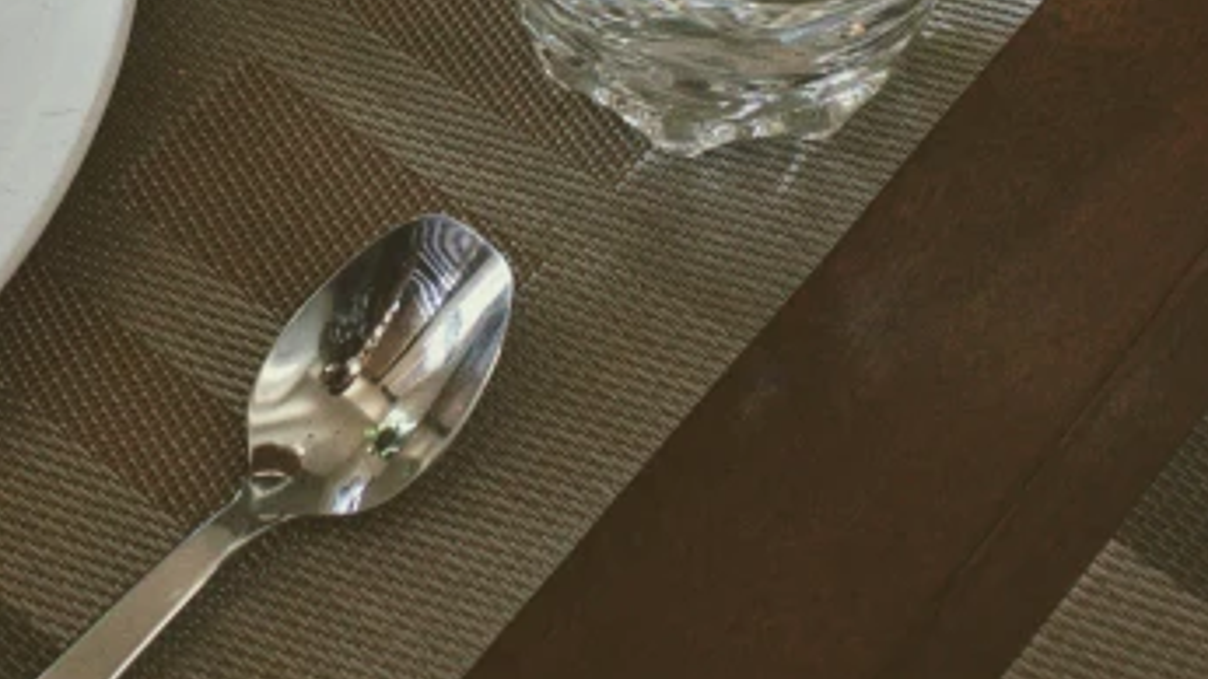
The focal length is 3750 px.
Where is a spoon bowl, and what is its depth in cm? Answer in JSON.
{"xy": [376, 372], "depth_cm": 51.9}
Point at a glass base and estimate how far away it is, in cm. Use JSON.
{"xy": [705, 96], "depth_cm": 54.1}
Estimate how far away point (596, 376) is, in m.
0.52
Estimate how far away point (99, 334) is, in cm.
53.1
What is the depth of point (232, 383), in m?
0.53
